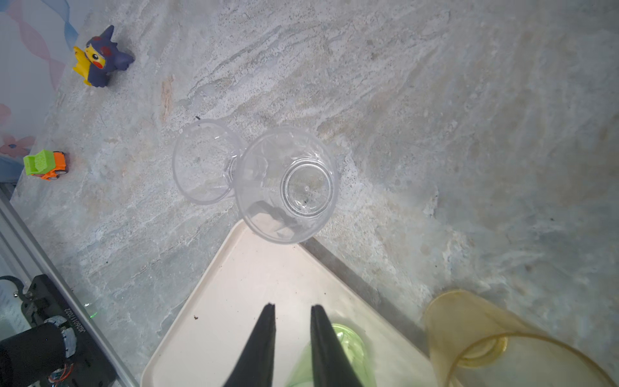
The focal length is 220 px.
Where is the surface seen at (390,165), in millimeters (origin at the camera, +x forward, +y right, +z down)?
(200, 90, -23)

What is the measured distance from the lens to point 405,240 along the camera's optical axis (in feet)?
0.641

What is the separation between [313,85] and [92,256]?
1.220 feet

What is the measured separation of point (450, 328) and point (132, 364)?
1.210ft

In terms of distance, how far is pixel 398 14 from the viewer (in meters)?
0.199

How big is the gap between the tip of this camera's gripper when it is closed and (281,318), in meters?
0.149

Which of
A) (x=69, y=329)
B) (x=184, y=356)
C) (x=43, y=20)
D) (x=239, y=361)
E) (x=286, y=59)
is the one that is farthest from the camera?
(x=43, y=20)

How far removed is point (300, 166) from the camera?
8.81 inches

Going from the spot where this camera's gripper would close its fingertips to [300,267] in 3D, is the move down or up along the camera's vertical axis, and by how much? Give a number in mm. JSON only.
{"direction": "down", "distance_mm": 21}

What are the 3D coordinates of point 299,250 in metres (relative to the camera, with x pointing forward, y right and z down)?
(0.220, 0.006, 0.055)

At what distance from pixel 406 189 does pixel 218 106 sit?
0.218 metres

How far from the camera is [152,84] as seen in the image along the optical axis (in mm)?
284

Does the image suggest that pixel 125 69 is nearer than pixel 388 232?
No

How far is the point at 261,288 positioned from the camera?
9.09 inches

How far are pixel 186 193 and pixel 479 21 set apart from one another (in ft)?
1.070

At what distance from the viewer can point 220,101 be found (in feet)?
0.832

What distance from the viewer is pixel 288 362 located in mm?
221

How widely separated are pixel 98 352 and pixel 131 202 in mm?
203

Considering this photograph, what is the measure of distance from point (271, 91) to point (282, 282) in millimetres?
190

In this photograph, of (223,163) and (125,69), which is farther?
(125,69)

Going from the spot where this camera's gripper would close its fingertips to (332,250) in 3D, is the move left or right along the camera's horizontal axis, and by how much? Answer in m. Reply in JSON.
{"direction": "right", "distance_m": 0.040}

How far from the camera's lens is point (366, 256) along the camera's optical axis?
0.205 m

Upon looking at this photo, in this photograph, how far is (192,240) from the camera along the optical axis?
262 millimetres

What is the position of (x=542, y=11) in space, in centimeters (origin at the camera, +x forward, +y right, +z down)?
(17.0, 19.4, -13.1)

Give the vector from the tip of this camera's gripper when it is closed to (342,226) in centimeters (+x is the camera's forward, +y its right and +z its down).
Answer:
(11.7, 4.9, -1.9)

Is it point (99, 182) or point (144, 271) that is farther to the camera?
point (99, 182)

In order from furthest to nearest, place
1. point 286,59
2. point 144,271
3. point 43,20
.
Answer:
point 43,20 > point 144,271 > point 286,59
